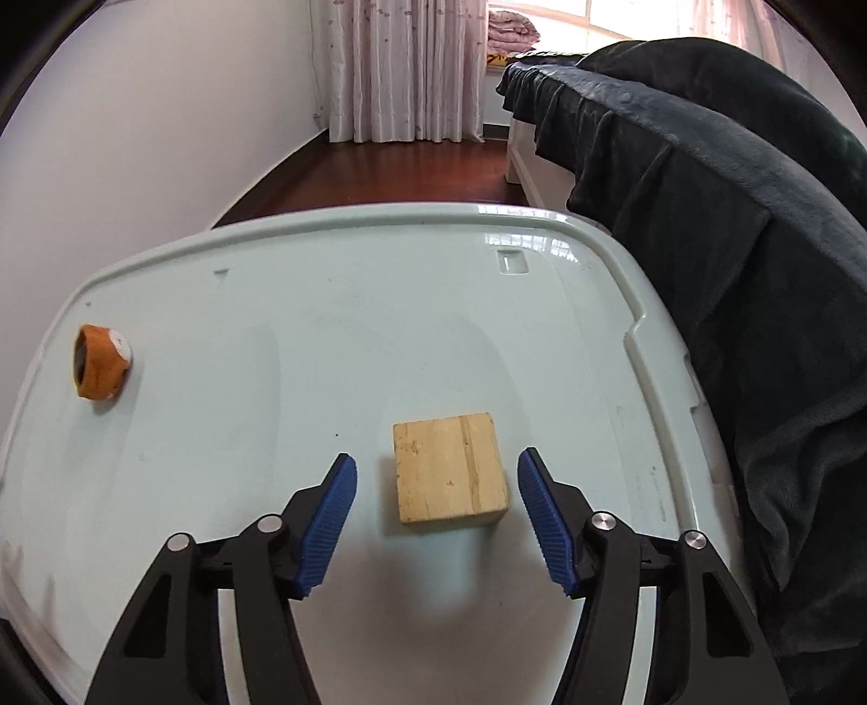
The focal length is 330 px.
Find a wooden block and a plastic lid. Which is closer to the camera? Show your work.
Wooden block: pixel (451, 473), depth ≈ 10.4 cm
Plastic lid: pixel (325, 304), depth ≈ 19.4 cm
Depths: 10.4 < 19.4
Closer to the camera: wooden block
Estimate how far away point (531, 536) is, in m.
0.12
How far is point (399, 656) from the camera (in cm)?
9.2
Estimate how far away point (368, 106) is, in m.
1.28
